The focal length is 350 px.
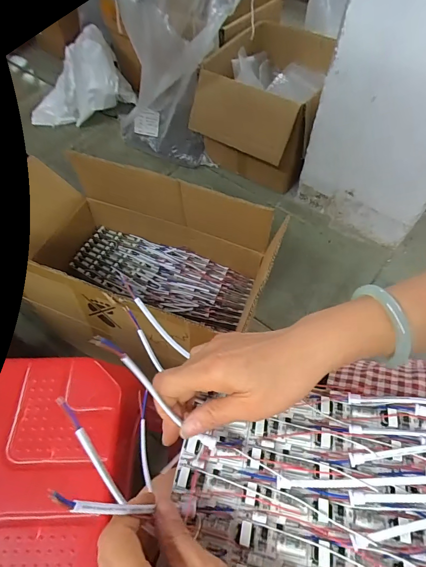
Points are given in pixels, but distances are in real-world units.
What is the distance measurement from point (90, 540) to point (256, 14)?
139.5 centimetres

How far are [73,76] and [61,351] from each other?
1116mm

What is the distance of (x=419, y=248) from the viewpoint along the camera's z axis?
1.101m

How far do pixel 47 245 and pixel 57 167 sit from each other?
1.779 feet

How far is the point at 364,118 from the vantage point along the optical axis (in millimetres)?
874

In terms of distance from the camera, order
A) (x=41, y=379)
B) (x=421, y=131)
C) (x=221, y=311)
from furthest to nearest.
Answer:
1. (x=421, y=131)
2. (x=221, y=311)
3. (x=41, y=379)

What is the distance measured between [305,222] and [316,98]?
15.65 inches

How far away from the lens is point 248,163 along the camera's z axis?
47.03 inches

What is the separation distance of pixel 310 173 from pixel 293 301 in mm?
410

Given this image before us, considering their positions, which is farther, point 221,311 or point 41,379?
point 221,311

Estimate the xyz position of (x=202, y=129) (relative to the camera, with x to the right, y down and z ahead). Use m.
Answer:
(-0.034, -0.481, 1.077)

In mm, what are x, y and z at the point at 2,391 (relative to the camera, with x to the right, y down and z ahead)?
(-242, 124, 397)

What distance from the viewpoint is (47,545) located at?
318mm

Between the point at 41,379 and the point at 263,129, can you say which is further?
the point at 263,129

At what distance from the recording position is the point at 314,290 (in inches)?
40.85

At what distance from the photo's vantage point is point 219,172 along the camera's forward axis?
1.290 metres

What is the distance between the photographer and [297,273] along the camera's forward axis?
1.061m

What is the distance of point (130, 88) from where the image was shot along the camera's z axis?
4.793 feet

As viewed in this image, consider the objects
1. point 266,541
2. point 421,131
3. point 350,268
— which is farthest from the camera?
point 350,268

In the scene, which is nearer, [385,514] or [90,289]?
[385,514]

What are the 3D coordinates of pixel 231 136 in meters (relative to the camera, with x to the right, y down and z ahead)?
(0.054, -0.439, 1.028)

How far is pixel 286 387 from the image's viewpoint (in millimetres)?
246

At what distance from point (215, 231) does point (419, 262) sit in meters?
0.712
